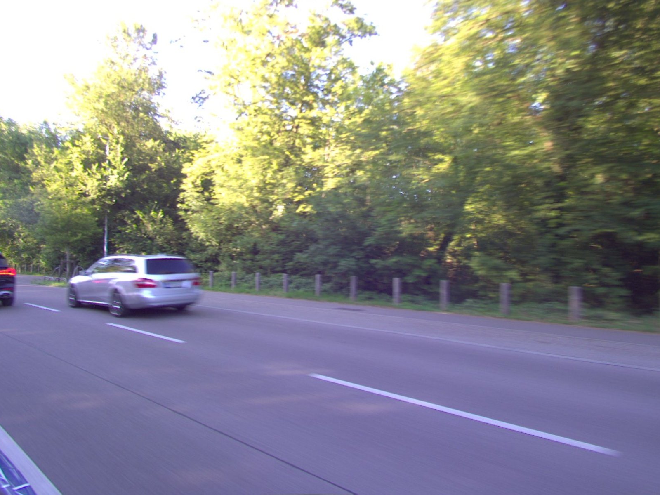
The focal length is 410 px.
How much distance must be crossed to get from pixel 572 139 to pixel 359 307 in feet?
23.7

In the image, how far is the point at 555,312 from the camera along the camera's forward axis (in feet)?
37.3

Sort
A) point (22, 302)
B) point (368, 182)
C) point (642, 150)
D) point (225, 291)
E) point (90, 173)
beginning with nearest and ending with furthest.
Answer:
point (225, 291), point (22, 302), point (642, 150), point (368, 182), point (90, 173)

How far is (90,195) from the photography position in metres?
24.6

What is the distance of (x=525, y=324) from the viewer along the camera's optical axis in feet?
30.9

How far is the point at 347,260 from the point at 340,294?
5.25 ft

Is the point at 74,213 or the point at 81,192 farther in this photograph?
the point at 81,192

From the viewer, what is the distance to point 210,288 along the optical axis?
873 cm

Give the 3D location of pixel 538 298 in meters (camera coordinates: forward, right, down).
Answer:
(12.73, 6.31, 1.50)

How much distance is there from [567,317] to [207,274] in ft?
29.2

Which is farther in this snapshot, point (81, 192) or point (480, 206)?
point (81, 192)

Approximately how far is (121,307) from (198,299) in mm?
2285

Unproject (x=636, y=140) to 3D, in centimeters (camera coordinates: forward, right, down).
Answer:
(1216, 877, -300)

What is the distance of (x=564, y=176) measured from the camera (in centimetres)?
1219

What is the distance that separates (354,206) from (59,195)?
19.3m

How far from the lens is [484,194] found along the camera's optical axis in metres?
13.7

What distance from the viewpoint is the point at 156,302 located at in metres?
8.41

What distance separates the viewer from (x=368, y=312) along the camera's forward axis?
11106mm

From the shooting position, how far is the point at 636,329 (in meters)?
8.91

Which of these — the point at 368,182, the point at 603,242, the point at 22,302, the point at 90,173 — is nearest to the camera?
the point at 22,302

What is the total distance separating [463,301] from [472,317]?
13.0 feet

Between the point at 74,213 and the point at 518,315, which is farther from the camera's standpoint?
the point at 74,213

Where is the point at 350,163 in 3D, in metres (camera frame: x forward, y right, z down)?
(19.77, 0.94, -3.91)
